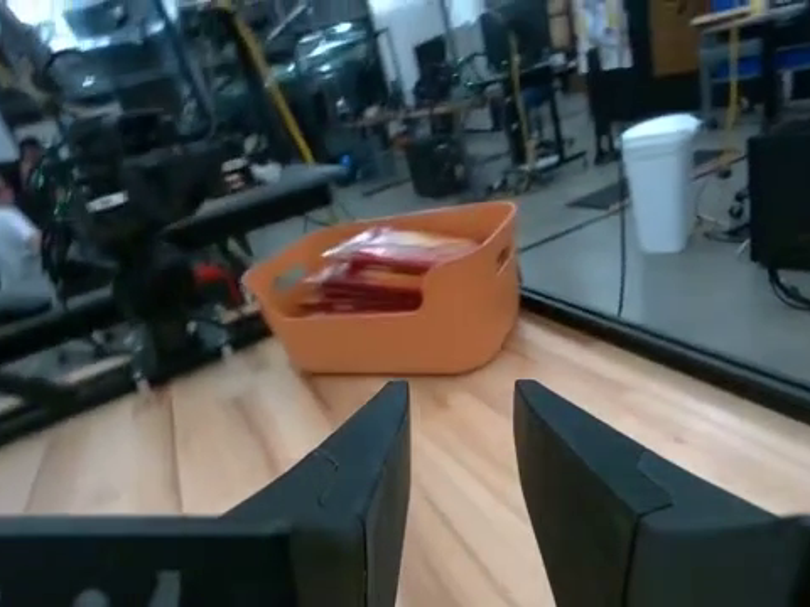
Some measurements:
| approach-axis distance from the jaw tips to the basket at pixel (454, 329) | 35.6 centimeters |
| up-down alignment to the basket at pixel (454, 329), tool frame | down 13.6 centimeters |
